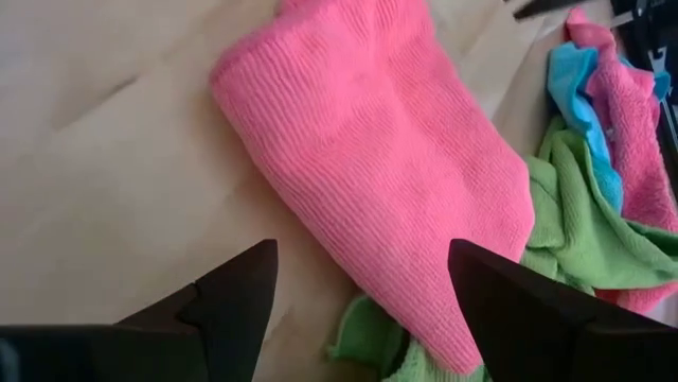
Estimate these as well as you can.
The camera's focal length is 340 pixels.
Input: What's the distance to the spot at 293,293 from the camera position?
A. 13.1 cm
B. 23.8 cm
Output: A
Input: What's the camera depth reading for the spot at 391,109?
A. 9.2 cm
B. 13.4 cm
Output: B
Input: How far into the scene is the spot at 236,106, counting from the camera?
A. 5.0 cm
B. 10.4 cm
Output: B
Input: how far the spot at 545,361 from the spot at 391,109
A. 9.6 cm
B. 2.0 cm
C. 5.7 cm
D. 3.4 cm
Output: A
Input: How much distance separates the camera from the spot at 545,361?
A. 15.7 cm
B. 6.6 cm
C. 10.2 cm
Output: B
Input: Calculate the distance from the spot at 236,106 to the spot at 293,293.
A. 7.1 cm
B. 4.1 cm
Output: A
